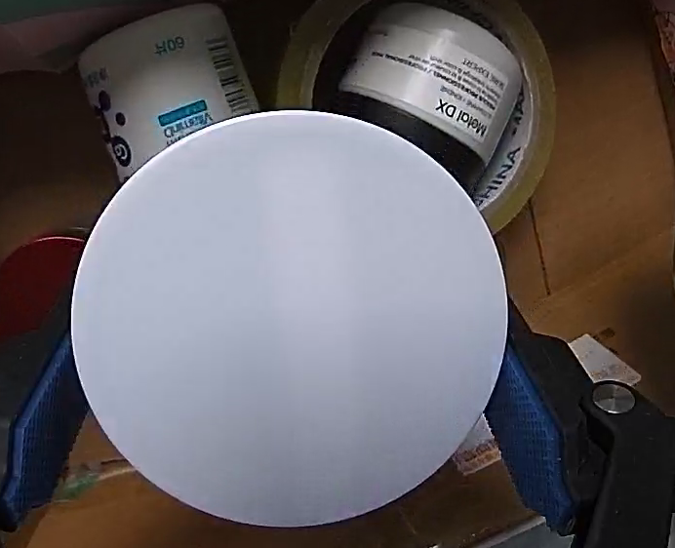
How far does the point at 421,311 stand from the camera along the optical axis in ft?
0.299

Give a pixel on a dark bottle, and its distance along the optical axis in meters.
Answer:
(430, 94), 0.167 meters

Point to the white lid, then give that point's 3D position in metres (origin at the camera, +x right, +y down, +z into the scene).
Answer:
(288, 319), at (-0.007, 0.007, 0.088)

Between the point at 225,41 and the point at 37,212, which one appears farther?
the point at 37,212

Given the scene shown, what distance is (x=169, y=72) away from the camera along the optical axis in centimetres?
15.3

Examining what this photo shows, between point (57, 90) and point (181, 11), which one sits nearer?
point (181, 11)

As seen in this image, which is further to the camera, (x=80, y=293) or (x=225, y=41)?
(x=225, y=41)

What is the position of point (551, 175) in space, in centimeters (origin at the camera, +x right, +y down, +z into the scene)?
(8.8, -3.7, 23.4)

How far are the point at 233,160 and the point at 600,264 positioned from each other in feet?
0.684

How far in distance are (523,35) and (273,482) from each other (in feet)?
0.524

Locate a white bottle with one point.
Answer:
(171, 94)

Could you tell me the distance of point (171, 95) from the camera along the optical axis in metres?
0.154

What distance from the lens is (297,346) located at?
0.291 feet

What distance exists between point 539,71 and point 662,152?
4.07 inches

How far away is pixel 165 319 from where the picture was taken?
85 millimetres

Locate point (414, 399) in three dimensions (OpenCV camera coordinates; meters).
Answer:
(0.012, 0.020, 0.093)

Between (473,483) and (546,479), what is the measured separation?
0.091 m

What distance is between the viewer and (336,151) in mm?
86

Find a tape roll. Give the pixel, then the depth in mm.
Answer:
[533, 73], 186 mm

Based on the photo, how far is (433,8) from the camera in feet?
0.556

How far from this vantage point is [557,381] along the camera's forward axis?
88 millimetres
